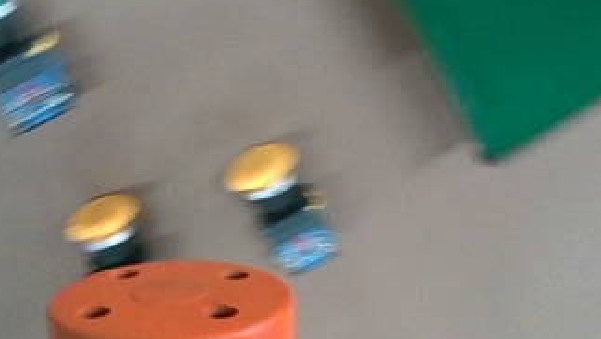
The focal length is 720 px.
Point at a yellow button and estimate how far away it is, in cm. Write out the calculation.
Position in the image: (263, 163)
Edge pixels: (224, 179), (296, 155)
Apparent size = √((296 − 224)² + (179 − 155)²) = 76 px
Physical size ≈ 4.4 cm
Distance = focal length × physical size ÷ apparent size = 720 × 4.4 ÷ 76 = 41.7 cm
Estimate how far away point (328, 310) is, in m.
0.49
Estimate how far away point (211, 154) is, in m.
0.44
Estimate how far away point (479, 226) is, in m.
0.48
